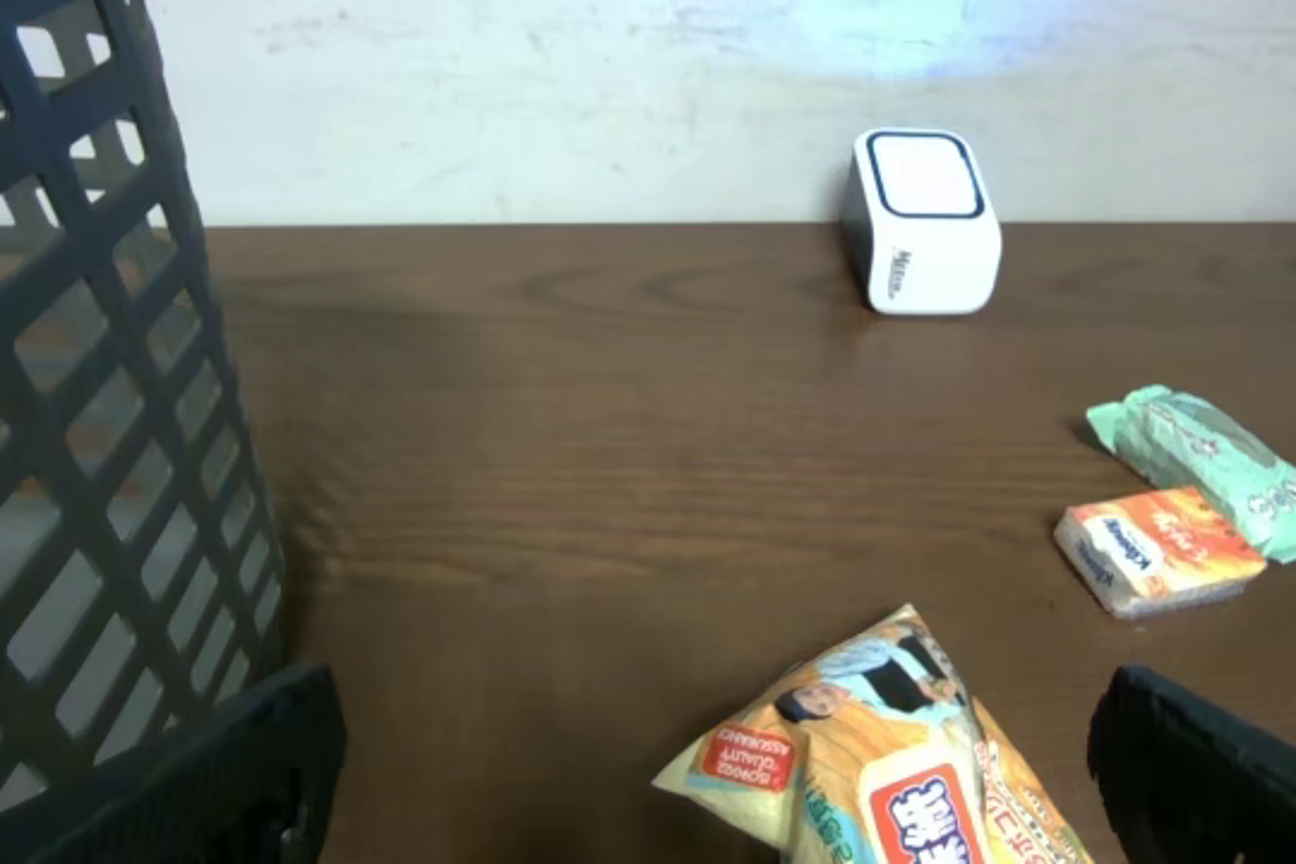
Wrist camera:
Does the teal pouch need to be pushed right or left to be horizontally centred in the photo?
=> left
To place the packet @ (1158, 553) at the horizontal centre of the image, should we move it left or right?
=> left
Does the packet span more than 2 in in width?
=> yes
